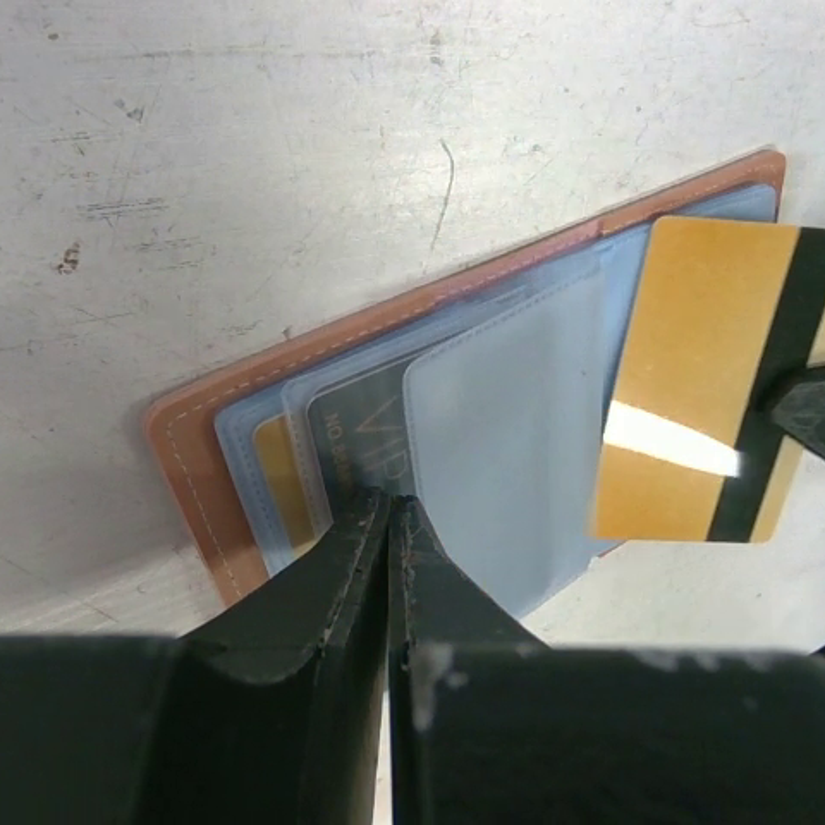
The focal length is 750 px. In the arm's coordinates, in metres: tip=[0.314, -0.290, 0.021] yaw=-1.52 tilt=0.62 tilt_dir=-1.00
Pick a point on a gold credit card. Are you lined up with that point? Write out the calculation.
Gold credit card: pixel (748, 284)
Where the gripper would land if lowered straight down: (360, 474)
Error right in the picture ≈ 0.097 m
Error up in the picture ≈ 0.026 m
Picture right, in the arm's axes = (cos(yaw), sin(yaw)) = (cos(-1.52), sin(-1.52)) = (0.051, -0.999)
Picture up, in the arm's axes = (-sin(yaw), cos(yaw)) = (0.999, 0.051)
Move = error right · picture right + error up · picture up = 0.097 · (0.051, -0.999) + 0.026 · (0.999, 0.051) = (0.031, -0.096) m
Target = tip + move = (0.314, -0.290) + (0.031, -0.096) = (0.345, -0.386) m
Length of the move = √(0.031² + (-0.096)²) = 0.101 m
Lined up (within 0.02 m)? 0.101 ≥ 0.02, so no
